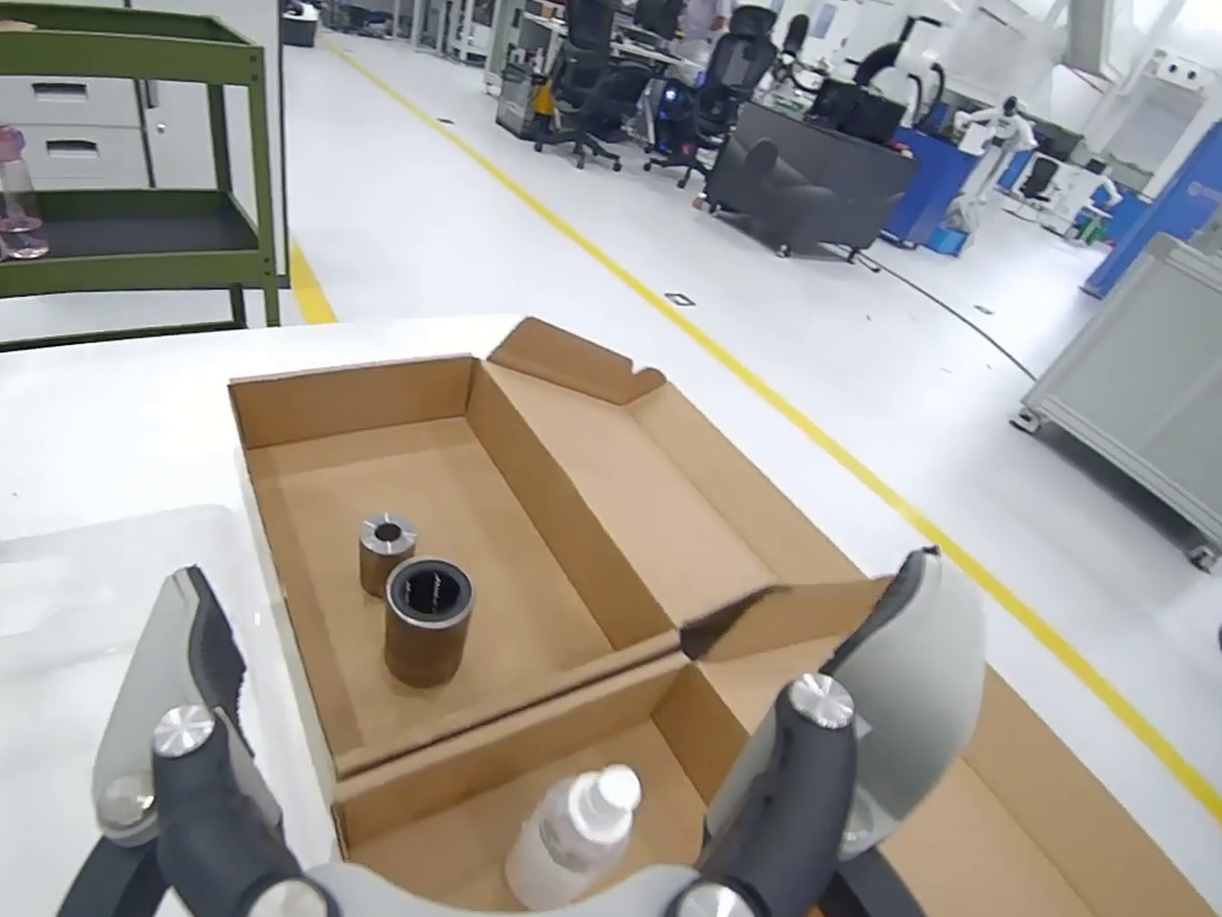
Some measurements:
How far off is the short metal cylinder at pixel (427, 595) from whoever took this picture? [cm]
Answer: Approximately 35.0 centimetres
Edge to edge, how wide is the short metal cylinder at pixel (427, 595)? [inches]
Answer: Approximately 1.8 inches
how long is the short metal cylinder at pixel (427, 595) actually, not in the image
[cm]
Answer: Approximately 8.0 centimetres
